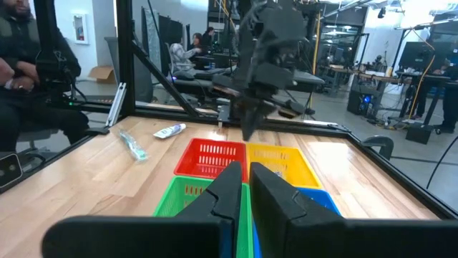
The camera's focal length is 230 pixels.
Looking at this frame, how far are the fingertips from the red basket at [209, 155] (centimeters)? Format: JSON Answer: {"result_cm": 38.4}
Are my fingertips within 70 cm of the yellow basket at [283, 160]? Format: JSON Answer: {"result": true}
